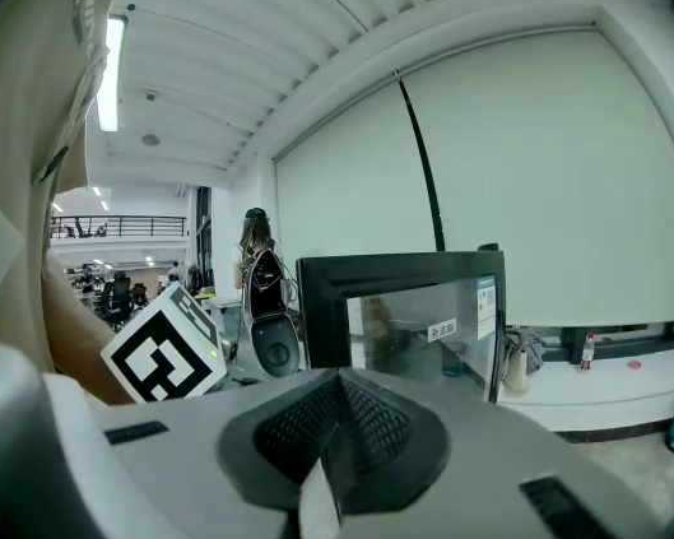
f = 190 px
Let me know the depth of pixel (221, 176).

2.74m, roughly.

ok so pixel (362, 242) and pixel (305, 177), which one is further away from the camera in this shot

Probably pixel (305, 177).

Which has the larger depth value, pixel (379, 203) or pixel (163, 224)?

Pixel (163, 224) lies farther out.

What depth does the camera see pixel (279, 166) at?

About 2.21m from the camera.

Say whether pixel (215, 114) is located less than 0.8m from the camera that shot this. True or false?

false

